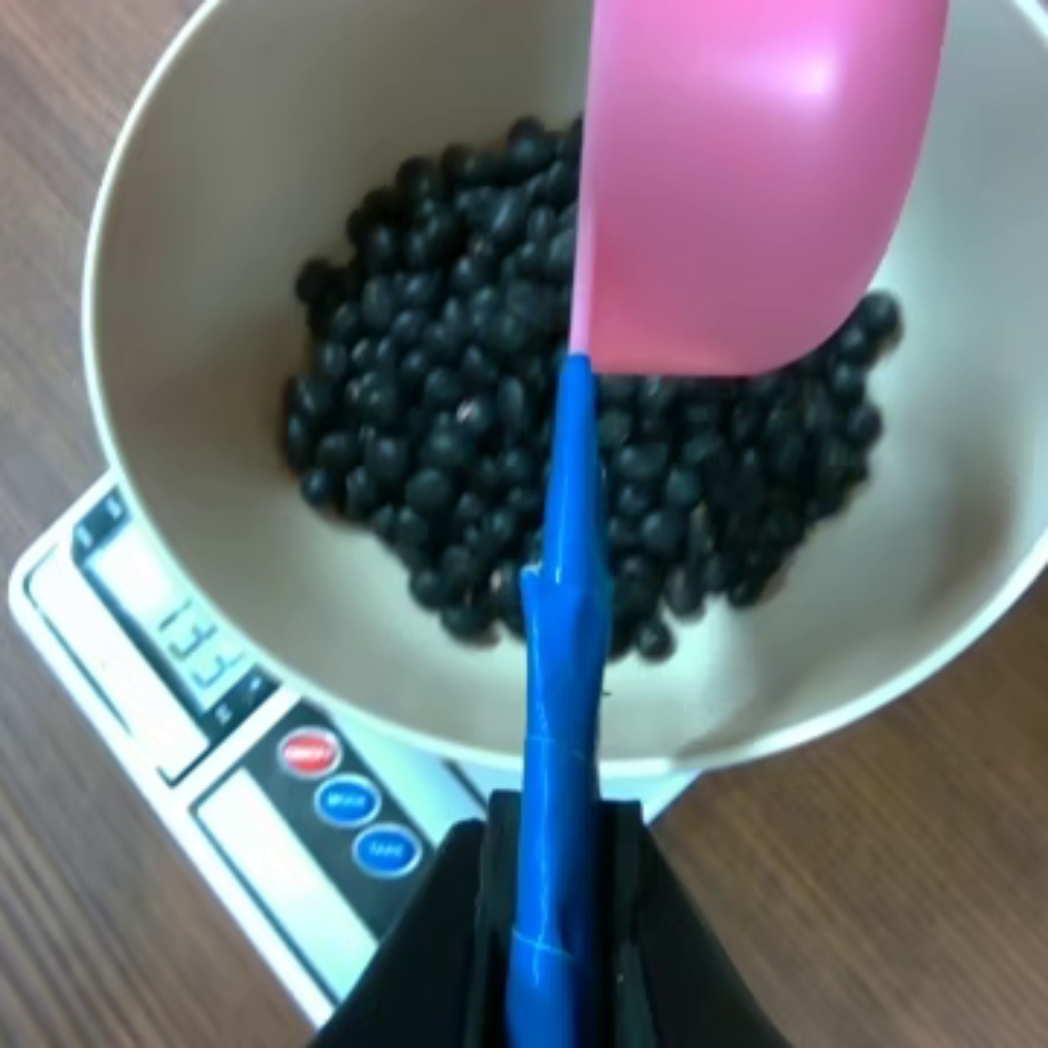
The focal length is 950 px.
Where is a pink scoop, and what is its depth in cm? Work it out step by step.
Pixel: (758, 97)
Opposite edges: (582, 174), (907, 194)
Size in the image = √((907 − 582)² + (194 − 174)²) = 326 px
Actual size ≈ 3.8 cm
Distance = focal length × actual size / size in the image = 950 × 3.8 / 326 = 11.1 cm
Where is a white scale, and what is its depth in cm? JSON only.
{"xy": [307, 804], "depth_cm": 21.5}
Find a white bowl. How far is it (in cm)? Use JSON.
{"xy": [307, 88], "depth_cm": 18.6}
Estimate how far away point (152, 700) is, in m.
0.225
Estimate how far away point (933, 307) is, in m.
0.192
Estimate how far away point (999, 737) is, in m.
0.224
